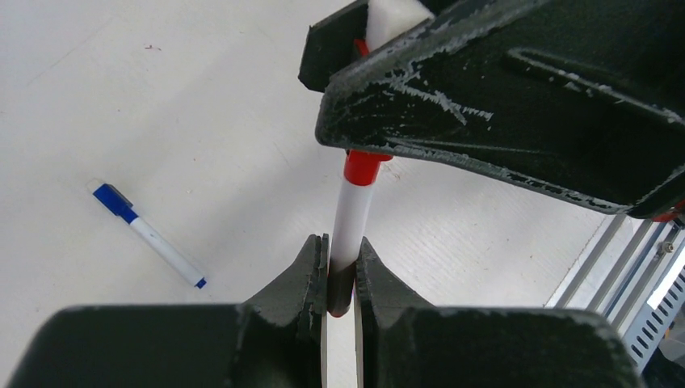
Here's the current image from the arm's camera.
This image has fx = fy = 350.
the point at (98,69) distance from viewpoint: 26.6 cm
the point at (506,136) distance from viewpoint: 7.1 cm
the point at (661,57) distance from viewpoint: 6.3 cm
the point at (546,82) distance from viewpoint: 6.3 cm
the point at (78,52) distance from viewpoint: 26.4 cm
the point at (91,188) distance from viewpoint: 25.8 cm
